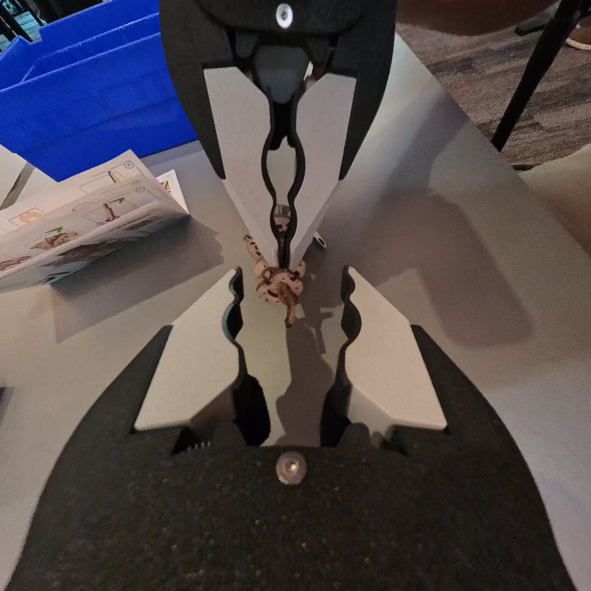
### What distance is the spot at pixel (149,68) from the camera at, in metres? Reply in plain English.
It's 0.255 metres away.

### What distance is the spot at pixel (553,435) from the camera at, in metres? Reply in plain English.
It's 0.131 metres away.

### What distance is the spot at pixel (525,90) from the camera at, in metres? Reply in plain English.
It's 0.440 metres away.

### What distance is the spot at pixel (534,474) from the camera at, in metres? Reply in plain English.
It's 0.126 metres away.

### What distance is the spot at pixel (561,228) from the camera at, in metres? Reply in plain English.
It's 0.181 metres away.

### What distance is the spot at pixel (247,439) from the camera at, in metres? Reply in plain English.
It's 0.159 metres away.

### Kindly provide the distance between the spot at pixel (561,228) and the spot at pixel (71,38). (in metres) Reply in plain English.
About 0.637 metres apart.

